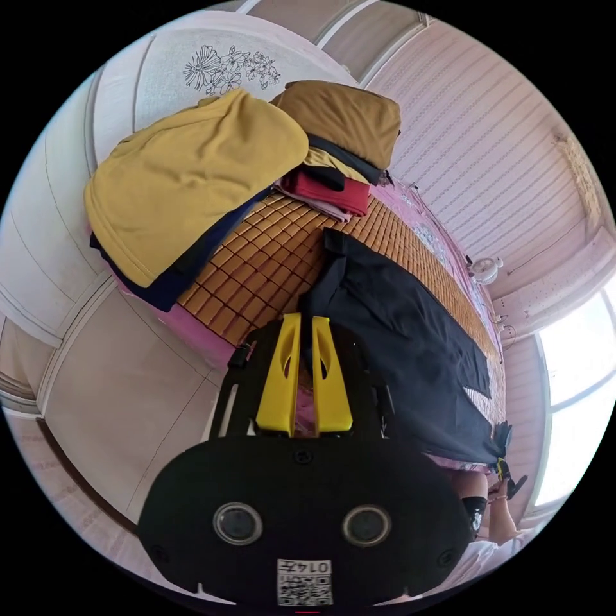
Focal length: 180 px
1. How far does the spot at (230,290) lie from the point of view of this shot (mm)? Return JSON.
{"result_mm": 298}
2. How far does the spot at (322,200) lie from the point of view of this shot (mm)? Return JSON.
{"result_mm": 431}
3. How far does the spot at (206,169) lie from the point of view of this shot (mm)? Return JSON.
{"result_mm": 180}
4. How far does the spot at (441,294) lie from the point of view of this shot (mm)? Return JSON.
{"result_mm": 718}
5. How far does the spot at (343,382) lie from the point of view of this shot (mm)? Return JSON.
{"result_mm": 76}
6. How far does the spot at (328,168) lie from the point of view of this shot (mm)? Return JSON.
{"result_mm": 359}
